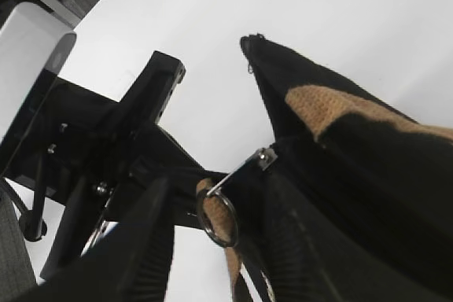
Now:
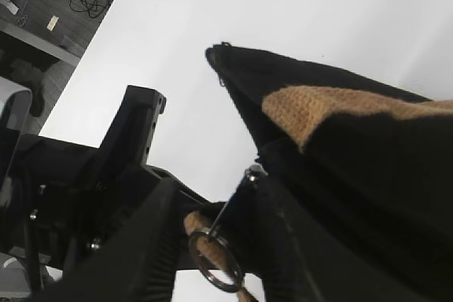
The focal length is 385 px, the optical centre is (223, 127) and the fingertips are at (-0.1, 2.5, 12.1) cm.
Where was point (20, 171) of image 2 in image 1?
[44, 107]
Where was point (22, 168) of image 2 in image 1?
[47, 105]
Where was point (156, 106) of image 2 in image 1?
[177, 76]
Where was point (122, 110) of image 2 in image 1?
[145, 72]
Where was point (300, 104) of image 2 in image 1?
[321, 101]
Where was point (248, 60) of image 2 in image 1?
[277, 54]
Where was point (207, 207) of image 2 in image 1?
[207, 174]
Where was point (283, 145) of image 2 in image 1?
[296, 141]
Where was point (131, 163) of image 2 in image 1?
[147, 123]
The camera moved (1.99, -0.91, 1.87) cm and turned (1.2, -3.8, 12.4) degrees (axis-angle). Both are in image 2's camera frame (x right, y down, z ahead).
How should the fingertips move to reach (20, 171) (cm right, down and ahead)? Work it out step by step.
Same point in image 1: (44, 107)
Lens distortion: small
With the camera's turn undone = (44, 107) rotated by (-1.2, 3.8, -12.4) degrees = (75, 151)
Disparity in x = 75 − 20 = 55 px
Pixels from centre = 75 − 223 = -148 px
Depth = (focal length × move right − pixels from centre × move ahead) / disparity = (385 × 1.99 − (-148) × 1.87) / 55 = (766.15 − (-276.76)) / 55 = 1042.91 / 55 = 19.0 cm
Right of the camera = (x − centre x) × depth / focal length = (20 − 223) × 19.0 / 385 = -10.0 cm
Down from the camera = (y − centre y) × depth / focal length = (171 − 127) × 19.0 / 385 = 2.2 cm
From the fingertips = (right, down, depth) − fingertips = (-10.0, 2.2, 19.0) − (-0.1, 2.5, 12.1) = (-9.9, -0.3, 6.9) cm
If I closed now, would that point be between the fingertips? no
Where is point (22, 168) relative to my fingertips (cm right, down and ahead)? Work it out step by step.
Same point in image 1: (47, 105)
Lens distortion: small
With the camera's turn undone = (47, 105) rotated by (-1.2, 3.8, -12.4) degrees = (77, 148)
Disparity in x = 77 − 22 = 55 px
Pixels from centre = 77 − 223 = -146 px
Depth = (focal length × move right − pixels from centre × move ahead) / disparity = (385 × 1.99 − (-146) × 1.87) / 55 = (766.15 − (-273.02)) / 55 = 1039.17 / 55 = 18.9 cm
Right of the camera = (x − centre x) × depth / focal length = (22 − 223) × 18.9 / 385 = -9.9 cm
Down from the camera = (y − centre y) × depth / focal length = (168 − 127) × 18.9 / 385 = 2.0 cm
From the fingertips = (right, down, depth) − fingertips = (-9.9, 2.0, 18.9) − (-0.1, 2.5, 12.1) = (-9.8, -0.5, 6.8) cm
If I closed now, would that point be between the fingertips? no
